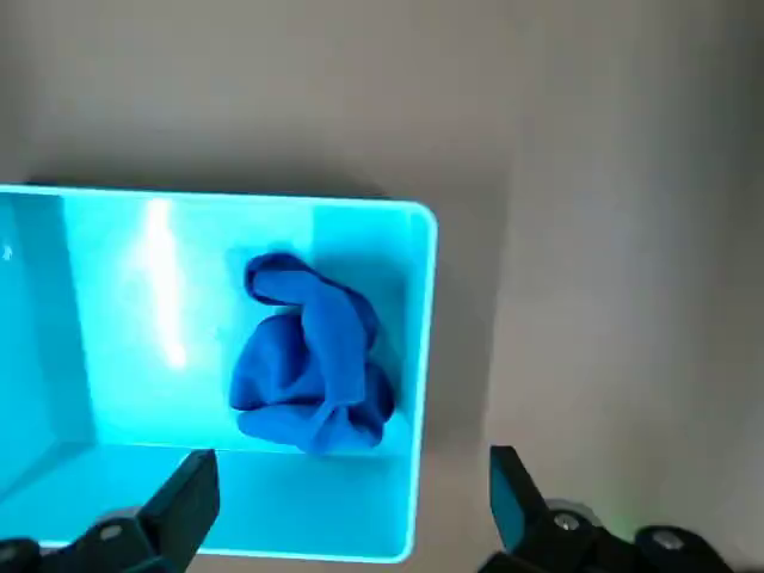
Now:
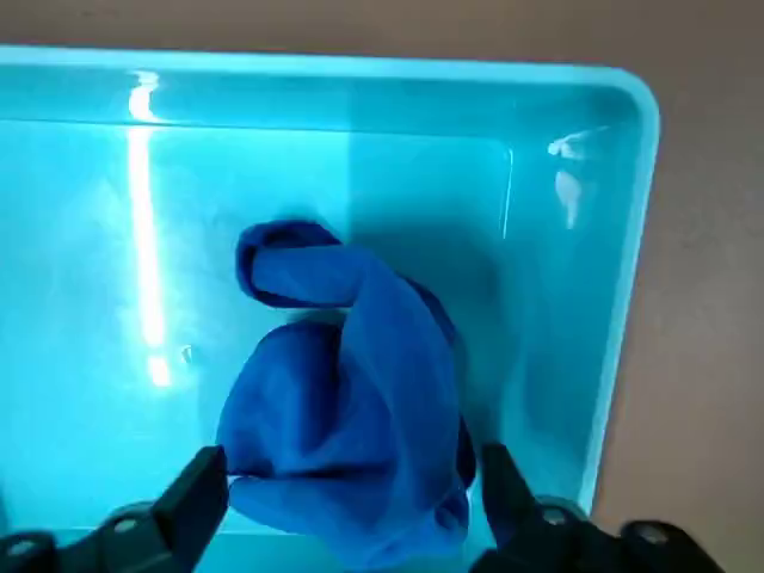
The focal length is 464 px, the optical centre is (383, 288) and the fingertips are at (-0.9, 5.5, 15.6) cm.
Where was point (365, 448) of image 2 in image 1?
[315, 385]
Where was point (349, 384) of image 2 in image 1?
[309, 349]
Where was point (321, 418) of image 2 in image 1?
[293, 368]
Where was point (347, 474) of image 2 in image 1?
[306, 401]
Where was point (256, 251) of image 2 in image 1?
[255, 273]
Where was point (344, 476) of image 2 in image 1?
[304, 403]
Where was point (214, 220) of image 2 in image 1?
[229, 252]
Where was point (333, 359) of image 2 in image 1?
[300, 335]
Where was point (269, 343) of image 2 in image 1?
[263, 326]
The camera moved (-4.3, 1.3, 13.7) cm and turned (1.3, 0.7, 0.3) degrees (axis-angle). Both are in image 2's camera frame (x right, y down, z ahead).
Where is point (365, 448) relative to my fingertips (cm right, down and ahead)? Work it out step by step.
Same point in image 1: (315, 385)
Lens distortion: small
Corrected for the turn = (315, 385) rotated by (-1.3, -0.7, -0.3) degrees = (309, 397)
Disparity in x = 309 − 365 = -56 px
Pixels from centre = 309 − 383 = -74 px
Depth = (focal length × move right − pixels from centre × move ahead) ÷ disparity = (464 × (-4.3) − (-74) × 13.7) ÷ (-56) = (-1995.2 − (-1013.8)) ÷ (-56) = -981.4 ÷ (-56) = 17.5 cm
Right of the camera = (x − centre x) × depth ÷ focal length = (365 − 383) × 17.5 ÷ 464 = -0.7 cm
Down from the camera = (y − centre y) × depth ÷ focal length = (448 − 288) × 17.5 ÷ 464 = 6.0 cm
Offset = (right, down, depth) − fingertips = (-0.7, 6.0, 17.5) − (-0.9, 5.5, 15.6) = (0.2, 0.5, 1.9) cm
Between the fingers? no
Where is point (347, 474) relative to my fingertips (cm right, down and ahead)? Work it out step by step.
Same point in image 1: (306, 401)
Lens distortion: small
Corrected for the turn = (306, 401) rotated by (-1.3, -0.7, -0.3) degrees = (300, 413)
Disparity in y = 413 − 474 = -61 px
Pixels from centre = 413 − 288 = 125 px
Depth = (focal length × move down − pixels from centre × move ahead) ÷ disparity = (464 × 1.3 − 125 × 13.7) ÷ (-61) = (603.2 − 1712.5) ÷ (-61) = -1109.3 ÷ (-61) = 18.2 cm
Right of the camera = (x − centre x) × depth ÷ focal length = (347 − 383) × 18.2 ÷ 464 = -1.4 cm
Down from the camera = (y − centre y) × depth ÷ focal length = (474 − 288) × 18.2 ÷ 464 = 7.3 cm
Offset = (right, down, depth) − fingertips = (-1.4, 7.3, 18.2) − (-0.9, 5.5, 15.6) = (-0.5, 1.8, 2.6) cm
Between the fingers? no
